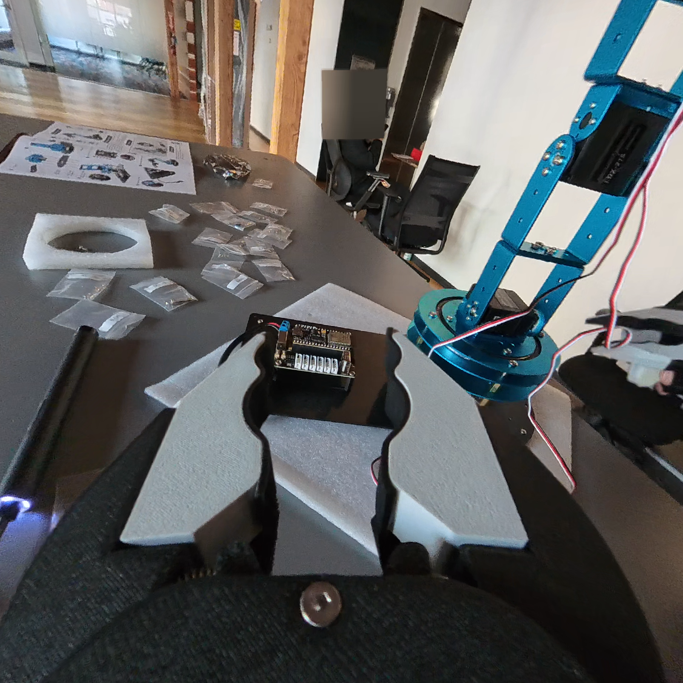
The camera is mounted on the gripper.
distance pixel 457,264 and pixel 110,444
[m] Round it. 3.21 m
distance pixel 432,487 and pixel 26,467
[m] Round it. 0.23 m
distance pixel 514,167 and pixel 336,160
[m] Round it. 1.48 m
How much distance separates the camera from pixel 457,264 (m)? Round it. 3.11 m
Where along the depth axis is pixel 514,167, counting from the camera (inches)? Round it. 102 in
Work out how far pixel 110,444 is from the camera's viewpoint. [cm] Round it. 22 cm
